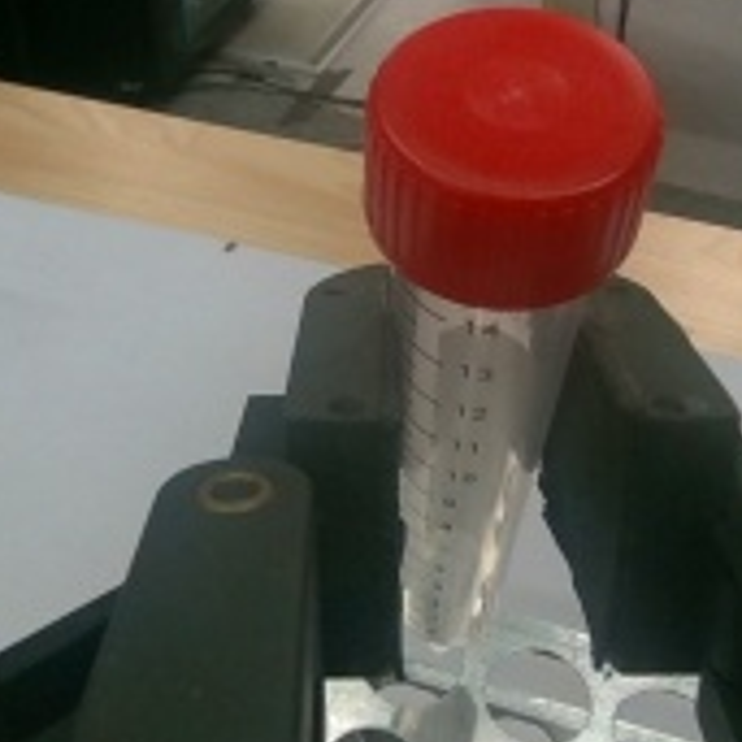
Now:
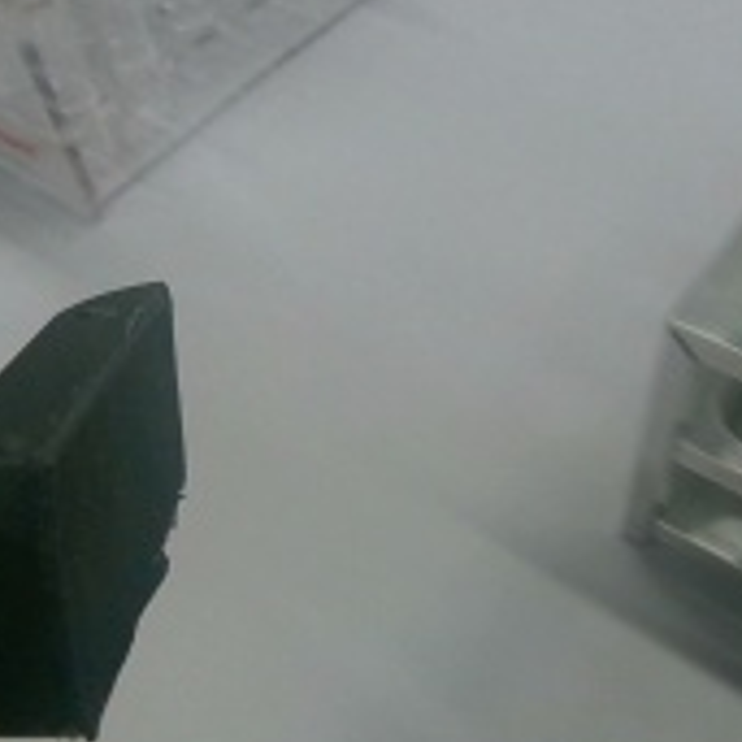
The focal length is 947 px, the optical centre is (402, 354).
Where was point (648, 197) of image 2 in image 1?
hidden
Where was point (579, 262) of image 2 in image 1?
out of view
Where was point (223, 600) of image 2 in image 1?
out of view
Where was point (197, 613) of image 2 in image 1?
out of view
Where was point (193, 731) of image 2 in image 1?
out of view
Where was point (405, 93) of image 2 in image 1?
out of view
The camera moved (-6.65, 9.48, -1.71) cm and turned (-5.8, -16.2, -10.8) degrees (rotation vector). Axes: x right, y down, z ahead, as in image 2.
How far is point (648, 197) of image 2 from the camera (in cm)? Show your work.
Same point in image 1: hidden, so can't triangulate
Depth by eye ≈ 27.6 cm
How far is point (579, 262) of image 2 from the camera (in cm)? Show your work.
Same point in image 1: out of view, so can't triangulate
Depth by eye ≈ 26.1 cm
